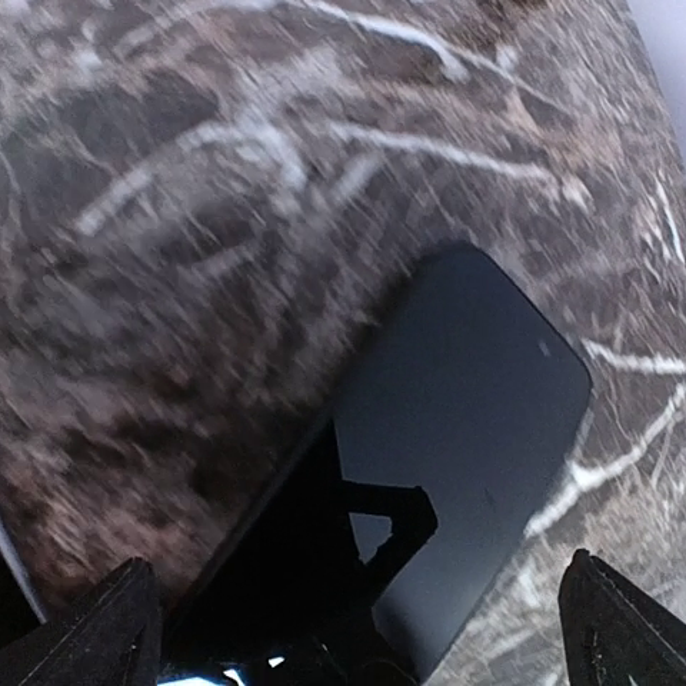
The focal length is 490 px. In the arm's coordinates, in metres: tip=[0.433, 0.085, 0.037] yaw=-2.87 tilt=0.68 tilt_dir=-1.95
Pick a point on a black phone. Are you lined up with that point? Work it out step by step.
Black phone: at (475, 415)
Spot straight below the gripper: (324, 560)
Error right in the picture ≈ 0.045 m
Error up in the picture ≈ 0.035 m
Picture right, in the arm's axes = (cos(yaw), sin(yaw)) = (cos(-2.87), sin(-2.87)) = (-0.963, -0.268)
Picture up, in the arm's axes = (-sin(yaw), cos(yaw)) = (0.268, -0.963)
Move = error right × picture right + error up × picture up = 0.045 × (-0.963, -0.268) + 0.035 × (0.268, -0.963) = (-0.034, -0.046) m
Target = tip + move = (0.433, 0.085) + (-0.034, -0.046) = (0.399, 0.039) m
Distance to move = √((-0.034)² + (-0.046)²) = 0.057 m
Lined up (within 0.02 m)? 0.057 ≥ 0.02, so no
